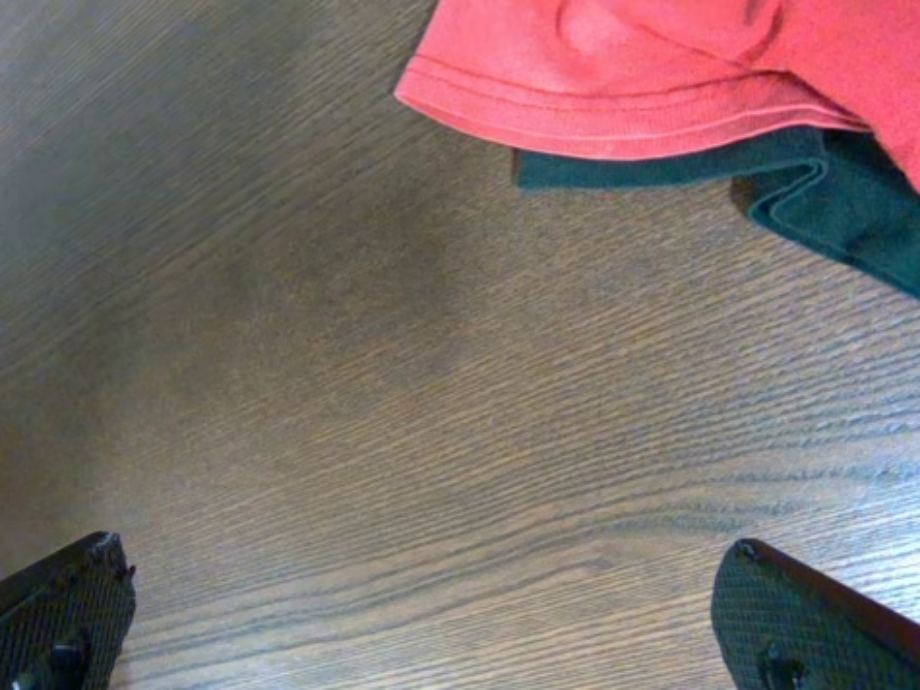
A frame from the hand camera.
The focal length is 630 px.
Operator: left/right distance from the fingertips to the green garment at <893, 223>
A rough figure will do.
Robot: About 5 inches to the right, I think.
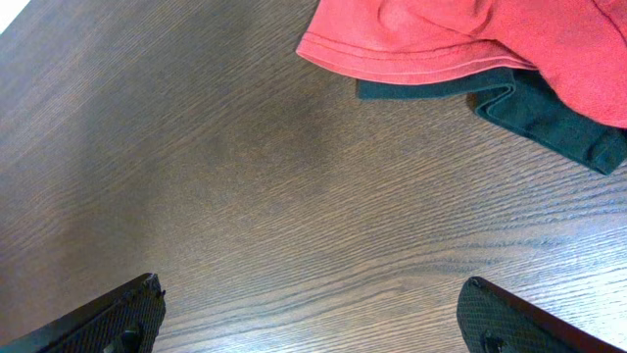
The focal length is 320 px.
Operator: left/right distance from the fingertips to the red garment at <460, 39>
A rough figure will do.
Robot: About 4 inches to the right, I think.
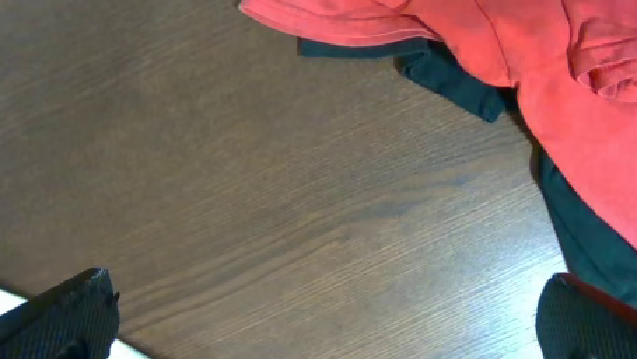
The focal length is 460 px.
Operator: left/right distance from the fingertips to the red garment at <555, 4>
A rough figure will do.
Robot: About 6 inches to the right, I think.
